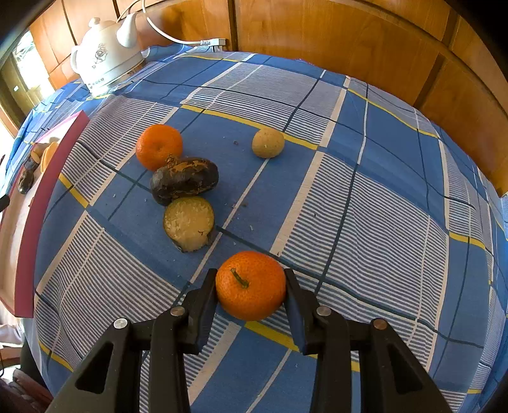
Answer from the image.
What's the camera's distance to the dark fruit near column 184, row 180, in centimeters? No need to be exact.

11 cm

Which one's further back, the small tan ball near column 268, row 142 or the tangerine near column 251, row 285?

The small tan ball

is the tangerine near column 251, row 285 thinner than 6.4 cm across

Yes

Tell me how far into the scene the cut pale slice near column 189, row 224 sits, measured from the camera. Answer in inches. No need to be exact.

5 in

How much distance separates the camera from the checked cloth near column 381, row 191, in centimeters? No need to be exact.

15 cm

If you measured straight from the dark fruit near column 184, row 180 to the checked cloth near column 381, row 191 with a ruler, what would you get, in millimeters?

163 mm

